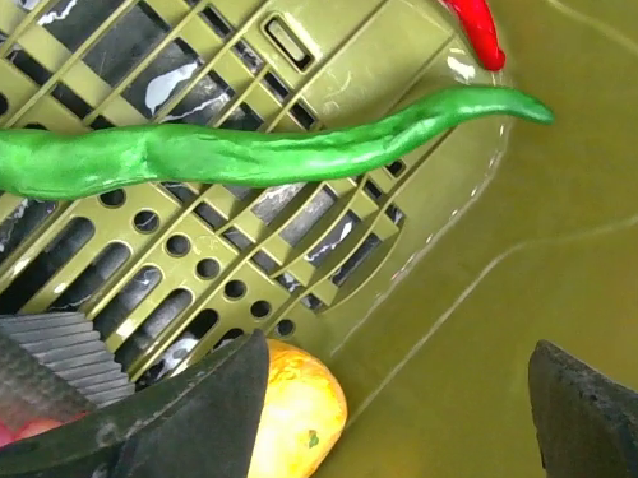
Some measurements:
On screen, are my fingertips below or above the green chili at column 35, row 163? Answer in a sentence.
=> The fingertips appear below the green chili at column 35, row 163 in the camera image.
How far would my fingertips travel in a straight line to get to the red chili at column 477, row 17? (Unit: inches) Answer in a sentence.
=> The distance from the fingertips to the red chili at column 477, row 17 is 6.2 in.
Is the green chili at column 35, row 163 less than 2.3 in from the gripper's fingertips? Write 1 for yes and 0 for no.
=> 0
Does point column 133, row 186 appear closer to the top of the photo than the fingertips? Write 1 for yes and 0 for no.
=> 1.
